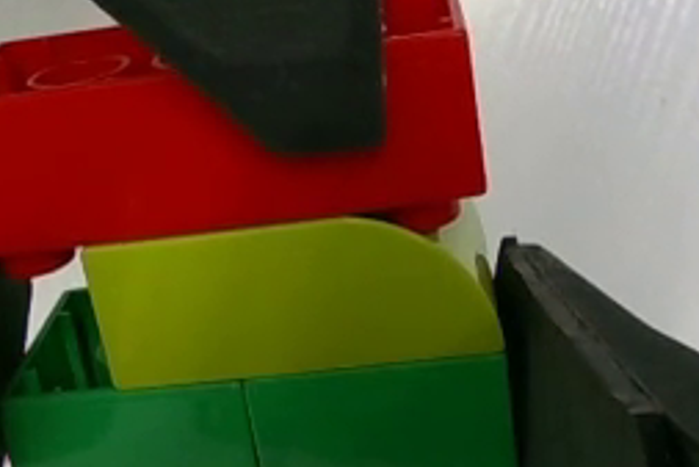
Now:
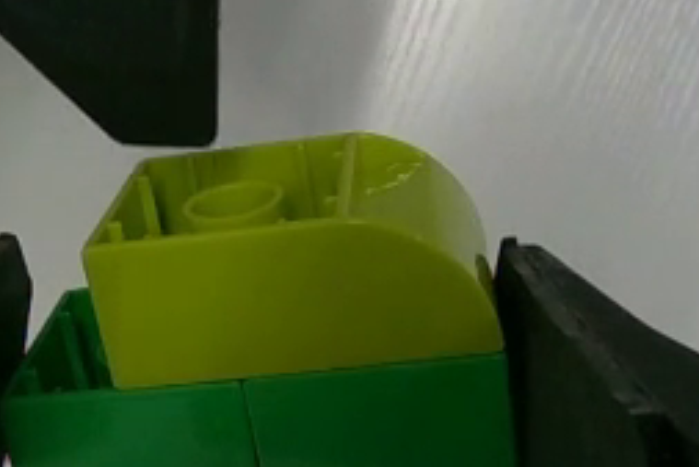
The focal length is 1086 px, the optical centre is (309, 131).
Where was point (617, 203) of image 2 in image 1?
[570, 172]
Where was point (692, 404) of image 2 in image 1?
on the gripper
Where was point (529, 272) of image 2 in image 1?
on the gripper
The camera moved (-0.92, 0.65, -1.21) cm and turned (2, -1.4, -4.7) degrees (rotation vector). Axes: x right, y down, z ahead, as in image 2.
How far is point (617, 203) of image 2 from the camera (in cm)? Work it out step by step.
Match in image 1: (570, 172)
Lens distortion: small
Corrected for the turn = (570, 172) rotated by (-2, 1.4, 4.7) degrees = (593, 233)
Disparity in y = 233 - 203 = 30 px
Pixels from centre = 233 - 131 = 102 px
Depth = (focal length * move down - pixels from centre * move ahead) / disparity = (1086 * 0.65 - 102 * (-1.21)) / 30 = (705.9 - (-123.42)) / 30 = 829.32 / 30 = 27.6 cm
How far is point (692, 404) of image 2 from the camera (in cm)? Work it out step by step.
Match in image 1: it moves with the camera, so can't triangulate
Depth ~ 8.7 cm
